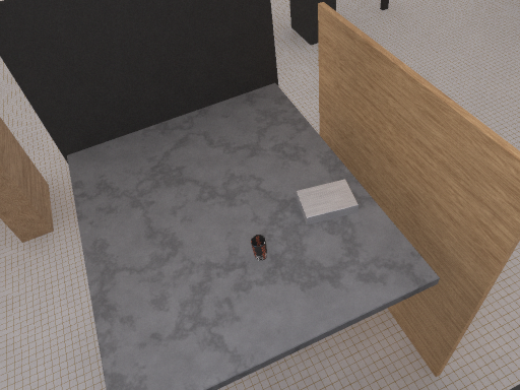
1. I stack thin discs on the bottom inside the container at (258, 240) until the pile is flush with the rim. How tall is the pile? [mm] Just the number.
57
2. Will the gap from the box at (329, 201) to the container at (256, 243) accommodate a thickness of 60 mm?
yes
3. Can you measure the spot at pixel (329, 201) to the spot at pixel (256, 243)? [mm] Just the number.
217
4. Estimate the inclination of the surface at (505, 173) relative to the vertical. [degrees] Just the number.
0
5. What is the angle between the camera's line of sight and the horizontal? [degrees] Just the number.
48
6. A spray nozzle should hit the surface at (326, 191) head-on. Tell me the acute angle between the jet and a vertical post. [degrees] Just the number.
0
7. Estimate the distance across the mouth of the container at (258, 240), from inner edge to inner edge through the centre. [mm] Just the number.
32
